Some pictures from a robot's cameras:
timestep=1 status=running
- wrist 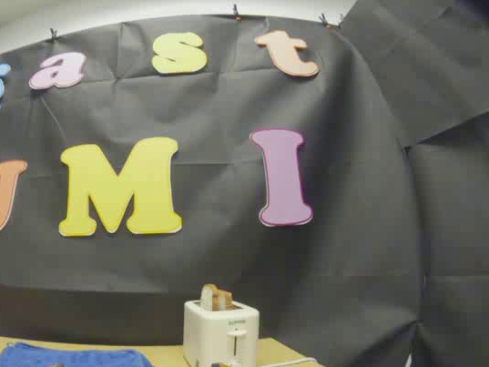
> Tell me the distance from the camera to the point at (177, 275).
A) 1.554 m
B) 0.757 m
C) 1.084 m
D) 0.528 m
B
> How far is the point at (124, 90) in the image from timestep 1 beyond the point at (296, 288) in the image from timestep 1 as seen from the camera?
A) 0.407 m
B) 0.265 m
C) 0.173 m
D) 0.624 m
C
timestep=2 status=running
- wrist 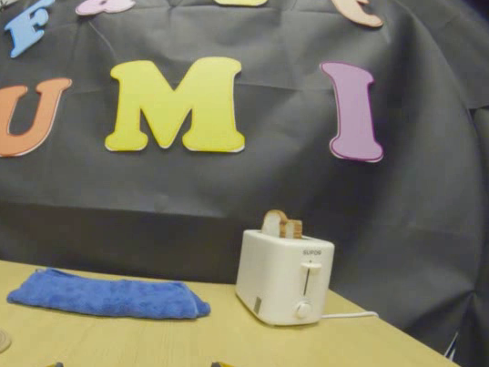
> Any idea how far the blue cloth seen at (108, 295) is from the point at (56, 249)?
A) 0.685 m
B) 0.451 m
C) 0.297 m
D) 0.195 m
B
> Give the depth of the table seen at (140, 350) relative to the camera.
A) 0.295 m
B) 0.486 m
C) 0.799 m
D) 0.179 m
A
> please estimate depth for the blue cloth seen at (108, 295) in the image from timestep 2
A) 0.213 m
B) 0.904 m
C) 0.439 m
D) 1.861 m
C
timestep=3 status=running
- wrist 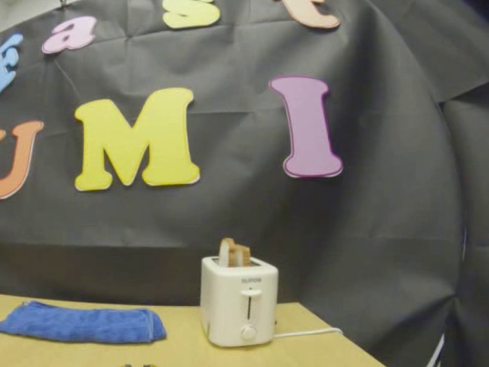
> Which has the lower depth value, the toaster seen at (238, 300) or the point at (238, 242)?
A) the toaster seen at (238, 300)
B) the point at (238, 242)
A
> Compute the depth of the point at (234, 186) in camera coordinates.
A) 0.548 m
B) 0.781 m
B
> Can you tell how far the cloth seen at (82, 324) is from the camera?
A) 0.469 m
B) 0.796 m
A
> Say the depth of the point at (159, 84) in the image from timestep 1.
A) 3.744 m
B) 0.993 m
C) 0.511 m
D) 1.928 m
B
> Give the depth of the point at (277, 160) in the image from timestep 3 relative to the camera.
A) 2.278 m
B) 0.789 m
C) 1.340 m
B
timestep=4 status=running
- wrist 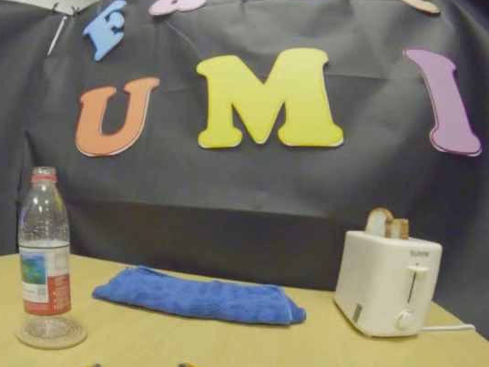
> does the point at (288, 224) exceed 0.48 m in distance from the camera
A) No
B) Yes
B
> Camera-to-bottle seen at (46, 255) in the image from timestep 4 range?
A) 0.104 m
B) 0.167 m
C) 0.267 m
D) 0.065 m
C
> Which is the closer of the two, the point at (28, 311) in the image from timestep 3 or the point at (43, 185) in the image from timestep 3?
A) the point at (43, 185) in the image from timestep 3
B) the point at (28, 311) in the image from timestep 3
B
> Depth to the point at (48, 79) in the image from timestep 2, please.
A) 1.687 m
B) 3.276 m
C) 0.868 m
C
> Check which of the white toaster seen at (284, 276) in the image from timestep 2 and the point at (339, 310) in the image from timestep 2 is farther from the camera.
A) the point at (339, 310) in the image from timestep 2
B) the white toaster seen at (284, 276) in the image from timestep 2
A
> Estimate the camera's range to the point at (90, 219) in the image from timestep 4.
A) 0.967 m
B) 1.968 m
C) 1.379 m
A
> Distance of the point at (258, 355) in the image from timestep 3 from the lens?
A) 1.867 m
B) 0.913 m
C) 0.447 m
C
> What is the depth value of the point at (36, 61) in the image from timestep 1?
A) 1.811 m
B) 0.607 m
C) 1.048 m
C
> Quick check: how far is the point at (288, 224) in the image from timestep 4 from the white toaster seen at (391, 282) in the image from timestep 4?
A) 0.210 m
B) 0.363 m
B
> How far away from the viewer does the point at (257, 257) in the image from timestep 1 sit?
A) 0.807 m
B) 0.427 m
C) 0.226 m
A
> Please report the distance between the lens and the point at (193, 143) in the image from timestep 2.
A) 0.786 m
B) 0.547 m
A
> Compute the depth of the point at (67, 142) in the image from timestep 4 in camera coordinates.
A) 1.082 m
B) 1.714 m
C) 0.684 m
A
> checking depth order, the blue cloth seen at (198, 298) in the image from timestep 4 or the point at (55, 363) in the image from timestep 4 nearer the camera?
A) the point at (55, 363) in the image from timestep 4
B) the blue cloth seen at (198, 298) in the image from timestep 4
A
